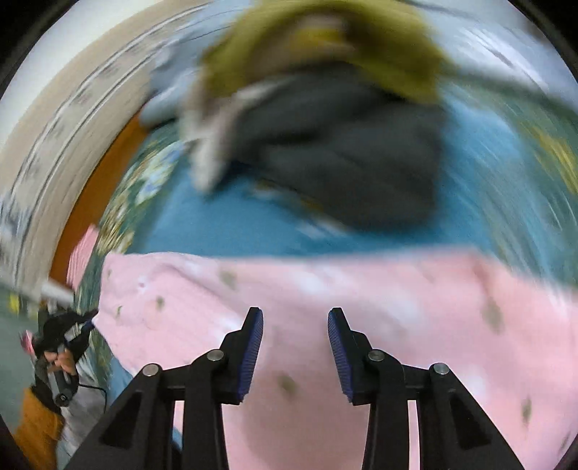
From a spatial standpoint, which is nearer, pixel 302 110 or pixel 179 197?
pixel 302 110

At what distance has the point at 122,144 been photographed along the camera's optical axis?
1.996 ft

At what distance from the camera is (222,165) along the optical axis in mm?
293

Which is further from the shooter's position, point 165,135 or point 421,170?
point 165,135

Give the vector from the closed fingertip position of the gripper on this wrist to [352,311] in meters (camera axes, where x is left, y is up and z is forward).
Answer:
(-0.041, -0.005, 0.020)

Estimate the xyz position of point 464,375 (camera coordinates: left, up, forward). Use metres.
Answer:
(-0.115, -0.082, 0.098)

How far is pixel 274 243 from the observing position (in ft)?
0.794

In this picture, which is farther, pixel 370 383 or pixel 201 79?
pixel 201 79

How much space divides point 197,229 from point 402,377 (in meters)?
0.326

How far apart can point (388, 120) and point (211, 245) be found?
262mm

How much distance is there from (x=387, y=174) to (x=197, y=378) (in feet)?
0.608

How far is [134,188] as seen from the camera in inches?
21.46

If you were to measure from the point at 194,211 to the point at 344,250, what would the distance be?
0.858ft

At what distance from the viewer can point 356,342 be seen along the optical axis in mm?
88

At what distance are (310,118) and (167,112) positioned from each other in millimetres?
725

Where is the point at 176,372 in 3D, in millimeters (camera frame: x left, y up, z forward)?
(46, -47, 70)

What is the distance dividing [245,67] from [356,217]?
0.734ft

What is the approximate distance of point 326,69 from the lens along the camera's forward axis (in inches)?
6.83

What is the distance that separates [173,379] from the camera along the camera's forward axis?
66 millimetres

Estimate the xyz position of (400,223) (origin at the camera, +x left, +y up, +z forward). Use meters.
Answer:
(-0.094, 0.025, 0.177)

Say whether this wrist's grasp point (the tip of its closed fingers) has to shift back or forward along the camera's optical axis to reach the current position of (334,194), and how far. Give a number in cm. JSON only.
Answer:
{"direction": "forward", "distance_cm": 6.2}

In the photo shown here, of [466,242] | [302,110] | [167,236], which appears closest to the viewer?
[466,242]

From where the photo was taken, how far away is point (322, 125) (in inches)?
7.69

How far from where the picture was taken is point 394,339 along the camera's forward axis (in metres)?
0.128

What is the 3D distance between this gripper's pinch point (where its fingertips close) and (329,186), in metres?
0.117

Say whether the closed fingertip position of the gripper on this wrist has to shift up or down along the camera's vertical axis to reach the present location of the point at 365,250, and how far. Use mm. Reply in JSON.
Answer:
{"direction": "up", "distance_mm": 38}

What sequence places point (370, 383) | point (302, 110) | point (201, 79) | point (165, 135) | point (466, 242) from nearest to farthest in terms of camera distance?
point (370, 383) < point (466, 242) < point (302, 110) < point (201, 79) < point (165, 135)
